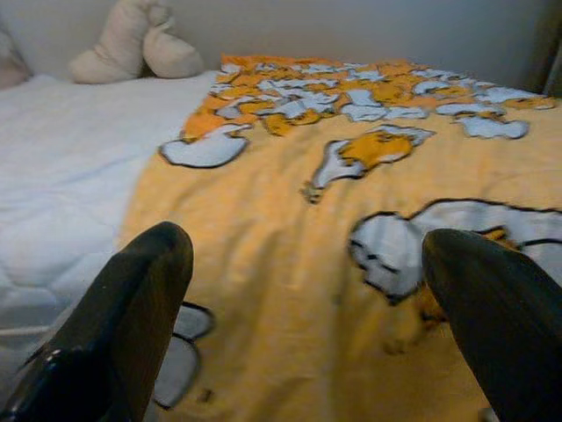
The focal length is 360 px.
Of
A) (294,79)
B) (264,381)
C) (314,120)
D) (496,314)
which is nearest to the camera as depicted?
(496,314)

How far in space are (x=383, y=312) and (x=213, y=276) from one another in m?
0.198

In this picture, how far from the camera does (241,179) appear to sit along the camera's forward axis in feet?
1.577

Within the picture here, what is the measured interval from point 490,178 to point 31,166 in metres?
0.706

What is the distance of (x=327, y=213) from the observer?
425 mm

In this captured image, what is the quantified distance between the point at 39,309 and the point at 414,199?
46.1cm

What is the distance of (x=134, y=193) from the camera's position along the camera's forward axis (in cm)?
47.8

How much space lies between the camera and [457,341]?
0.089 meters

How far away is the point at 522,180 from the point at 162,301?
52.2 cm

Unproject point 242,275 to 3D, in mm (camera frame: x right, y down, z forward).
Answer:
(-43, 76, 401)

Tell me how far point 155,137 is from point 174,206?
303 mm

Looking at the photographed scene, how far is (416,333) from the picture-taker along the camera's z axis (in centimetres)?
41.7

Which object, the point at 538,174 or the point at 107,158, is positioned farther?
the point at 107,158

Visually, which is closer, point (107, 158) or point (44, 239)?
point (44, 239)

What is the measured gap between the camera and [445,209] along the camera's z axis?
0.437 m

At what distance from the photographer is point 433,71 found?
113.4 cm

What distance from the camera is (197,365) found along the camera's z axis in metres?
0.430

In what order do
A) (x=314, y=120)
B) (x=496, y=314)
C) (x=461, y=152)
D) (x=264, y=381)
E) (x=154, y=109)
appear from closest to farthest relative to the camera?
1. (x=496, y=314)
2. (x=264, y=381)
3. (x=461, y=152)
4. (x=314, y=120)
5. (x=154, y=109)

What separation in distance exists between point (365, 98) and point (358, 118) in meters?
0.186

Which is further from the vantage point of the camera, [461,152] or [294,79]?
[294,79]

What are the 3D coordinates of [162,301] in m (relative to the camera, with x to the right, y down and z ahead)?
(-0.026, 0.021, 0.079)

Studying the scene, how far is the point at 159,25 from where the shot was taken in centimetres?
124.8

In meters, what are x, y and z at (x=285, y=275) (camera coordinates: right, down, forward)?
(0.005, 0.076, 0.400)
